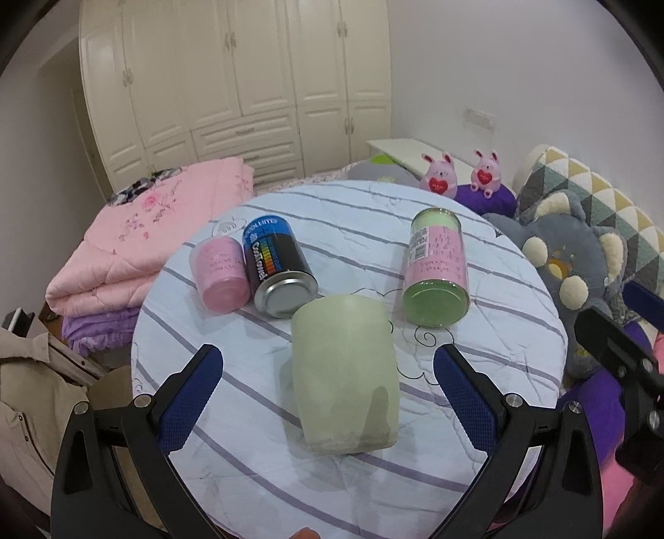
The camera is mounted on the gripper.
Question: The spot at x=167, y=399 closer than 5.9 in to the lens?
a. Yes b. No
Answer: a

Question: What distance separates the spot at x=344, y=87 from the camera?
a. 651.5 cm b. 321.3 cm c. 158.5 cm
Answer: c

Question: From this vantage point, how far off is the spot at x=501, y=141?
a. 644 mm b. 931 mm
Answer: b

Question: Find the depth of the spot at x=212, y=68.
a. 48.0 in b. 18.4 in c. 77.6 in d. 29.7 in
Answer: a

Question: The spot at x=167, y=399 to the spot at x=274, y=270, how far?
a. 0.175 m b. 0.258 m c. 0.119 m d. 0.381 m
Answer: a

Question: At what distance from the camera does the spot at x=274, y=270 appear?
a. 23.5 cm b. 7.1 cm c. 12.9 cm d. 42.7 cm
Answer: a

